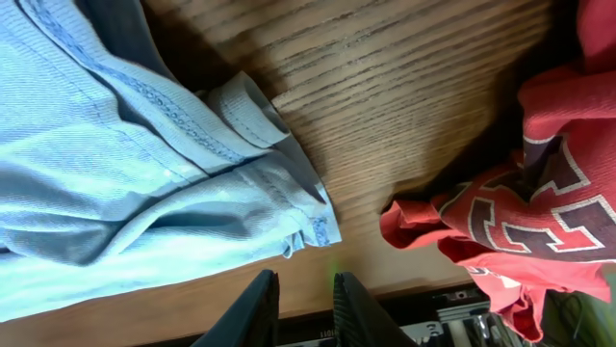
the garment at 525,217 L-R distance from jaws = 7.6cm right
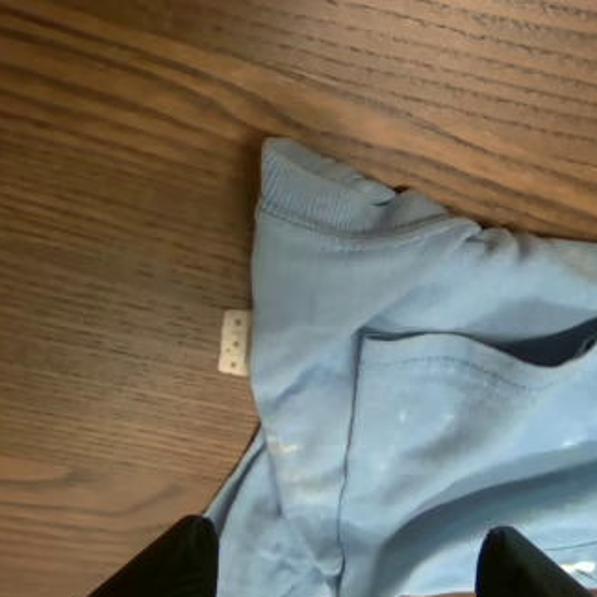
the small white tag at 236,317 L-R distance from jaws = 4.0cm left
